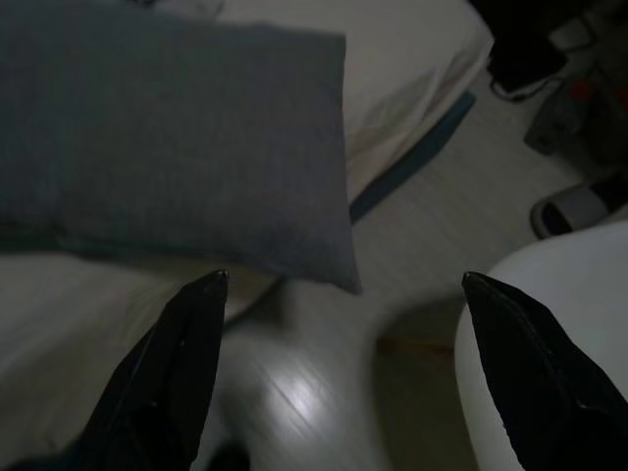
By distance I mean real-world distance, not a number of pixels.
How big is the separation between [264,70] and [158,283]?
0.219m

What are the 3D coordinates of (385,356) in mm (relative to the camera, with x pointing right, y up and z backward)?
(142, -258, -809)

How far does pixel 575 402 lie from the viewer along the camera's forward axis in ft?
0.217

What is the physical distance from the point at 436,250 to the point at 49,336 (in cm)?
76.4

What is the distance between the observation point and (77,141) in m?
0.267

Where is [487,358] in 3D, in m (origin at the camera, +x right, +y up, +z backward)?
(0.043, -0.032, -0.099)

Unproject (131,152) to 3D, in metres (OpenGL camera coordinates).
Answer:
(-0.125, 0.053, -0.273)

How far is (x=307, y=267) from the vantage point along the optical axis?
313 mm

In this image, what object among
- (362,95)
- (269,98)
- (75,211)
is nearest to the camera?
(75,211)

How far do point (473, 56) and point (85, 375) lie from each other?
69.8cm

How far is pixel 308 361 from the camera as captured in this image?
0.780m

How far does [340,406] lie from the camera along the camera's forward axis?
75.4 cm

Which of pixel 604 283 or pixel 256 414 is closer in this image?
pixel 604 283

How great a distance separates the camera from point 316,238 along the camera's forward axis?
0.309 m

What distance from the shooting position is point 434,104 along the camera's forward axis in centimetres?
63.0

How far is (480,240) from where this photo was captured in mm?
932

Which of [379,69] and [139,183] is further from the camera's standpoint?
[379,69]

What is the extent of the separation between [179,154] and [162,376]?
0.767ft

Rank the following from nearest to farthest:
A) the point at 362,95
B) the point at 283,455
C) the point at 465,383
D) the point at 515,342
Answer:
the point at 515,342
the point at 465,383
the point at 362,95
the point at 283,455

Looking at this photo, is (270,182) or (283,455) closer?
(270,182)

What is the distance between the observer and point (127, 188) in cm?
26.7

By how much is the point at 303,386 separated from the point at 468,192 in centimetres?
60.3

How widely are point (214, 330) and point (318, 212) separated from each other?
8.56 inches
